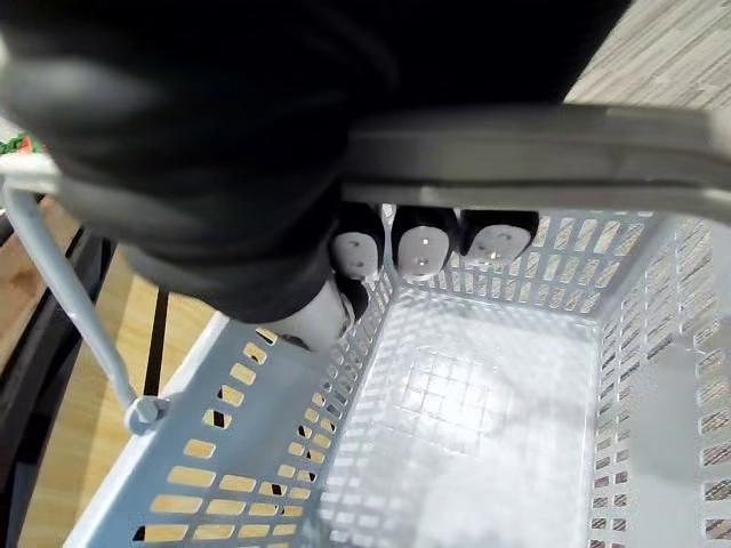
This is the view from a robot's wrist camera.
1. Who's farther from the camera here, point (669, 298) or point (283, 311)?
point (669, 298)
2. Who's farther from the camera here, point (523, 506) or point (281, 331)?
point (523, 506)
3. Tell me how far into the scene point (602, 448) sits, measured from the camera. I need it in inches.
9.9
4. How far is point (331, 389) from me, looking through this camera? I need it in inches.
11.2
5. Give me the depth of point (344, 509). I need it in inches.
11.2
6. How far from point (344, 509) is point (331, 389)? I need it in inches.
3.9
